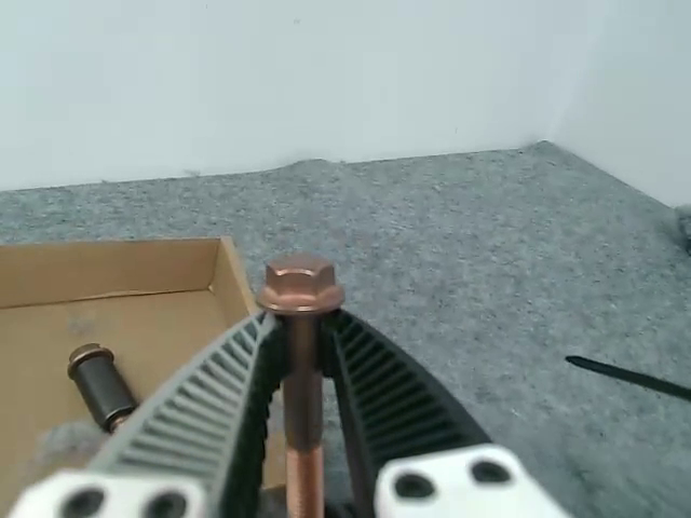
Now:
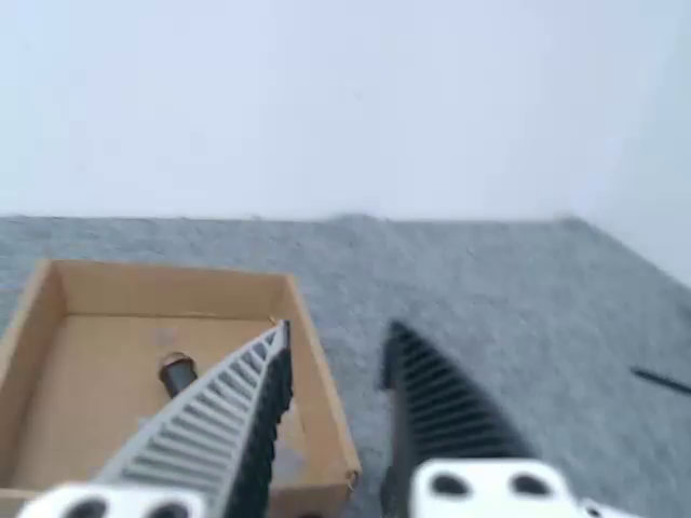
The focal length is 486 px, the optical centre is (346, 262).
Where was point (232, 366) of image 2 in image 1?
on the gripper
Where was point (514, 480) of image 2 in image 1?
on the gripper
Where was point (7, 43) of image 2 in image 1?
out of view
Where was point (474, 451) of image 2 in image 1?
on the gripper
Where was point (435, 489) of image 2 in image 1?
on the gripper
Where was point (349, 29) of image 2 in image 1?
out of view
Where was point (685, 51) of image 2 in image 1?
out of view
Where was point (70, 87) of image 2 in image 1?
out of view
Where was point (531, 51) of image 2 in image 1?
out of view
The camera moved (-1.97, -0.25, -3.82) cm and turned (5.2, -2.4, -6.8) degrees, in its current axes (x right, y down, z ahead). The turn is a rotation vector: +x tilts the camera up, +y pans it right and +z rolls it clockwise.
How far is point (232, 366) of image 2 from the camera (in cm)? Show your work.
Same point in image 1: it moves with the camera, so can't triangulate
Estimated depth ≈ 9.6 cm
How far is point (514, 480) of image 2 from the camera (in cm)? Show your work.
Same point in image 1: it moves with the camera, so can't triangulate
Estimated depth ≈ 7.3 cm
